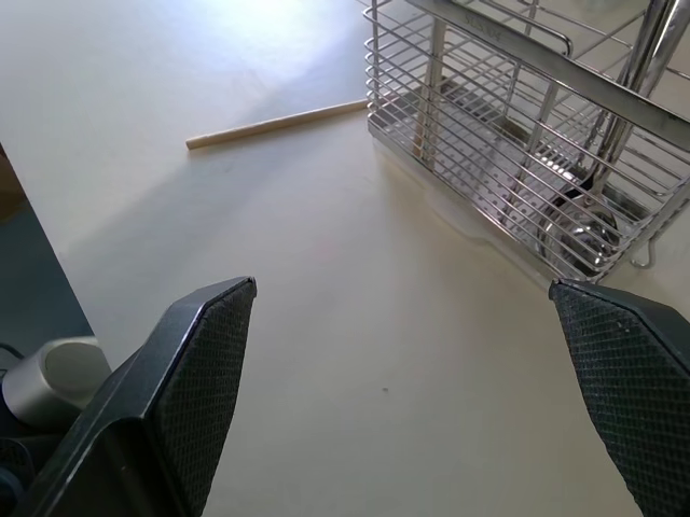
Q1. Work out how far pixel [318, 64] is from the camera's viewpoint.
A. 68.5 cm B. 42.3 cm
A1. B

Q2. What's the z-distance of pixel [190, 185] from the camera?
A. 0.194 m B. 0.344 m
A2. B

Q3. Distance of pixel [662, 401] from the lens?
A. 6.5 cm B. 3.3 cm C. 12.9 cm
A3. A

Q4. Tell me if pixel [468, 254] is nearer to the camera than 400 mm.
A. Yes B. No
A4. A

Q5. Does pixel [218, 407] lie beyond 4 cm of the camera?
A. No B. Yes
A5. B

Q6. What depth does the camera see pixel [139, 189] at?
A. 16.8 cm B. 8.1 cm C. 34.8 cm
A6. C

